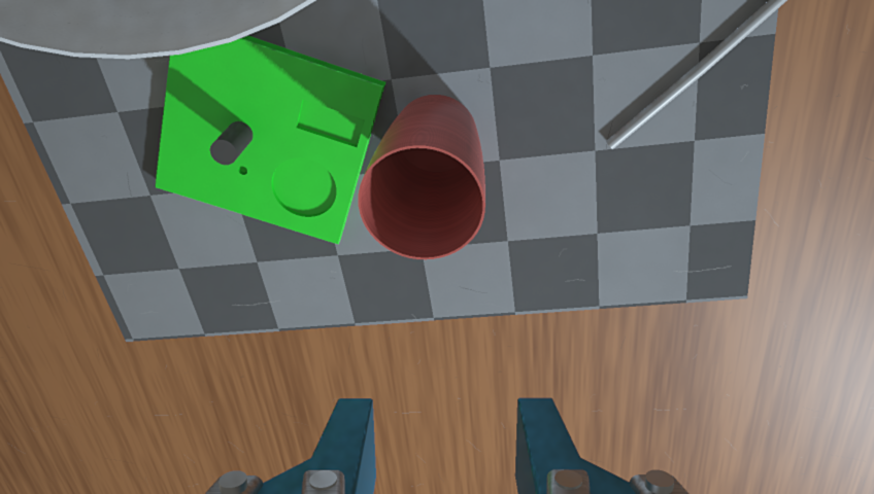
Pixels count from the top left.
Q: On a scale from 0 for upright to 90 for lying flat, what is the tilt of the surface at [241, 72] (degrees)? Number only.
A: 90
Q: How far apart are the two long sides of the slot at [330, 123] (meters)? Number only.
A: 0.02
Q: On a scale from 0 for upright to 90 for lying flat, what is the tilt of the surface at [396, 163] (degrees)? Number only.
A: 6
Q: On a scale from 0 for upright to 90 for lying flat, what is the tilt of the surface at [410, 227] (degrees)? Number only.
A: 2
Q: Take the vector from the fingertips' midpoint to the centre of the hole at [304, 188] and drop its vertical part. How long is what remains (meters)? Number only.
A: 0.12
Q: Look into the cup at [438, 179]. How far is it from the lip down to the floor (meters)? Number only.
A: 0.09
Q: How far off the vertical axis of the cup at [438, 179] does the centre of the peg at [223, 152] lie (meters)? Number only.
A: 0.11
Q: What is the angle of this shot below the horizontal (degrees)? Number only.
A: 59
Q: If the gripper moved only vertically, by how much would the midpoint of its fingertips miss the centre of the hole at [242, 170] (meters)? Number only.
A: 0.15
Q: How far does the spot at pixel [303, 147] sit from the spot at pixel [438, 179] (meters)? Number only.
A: 0.08
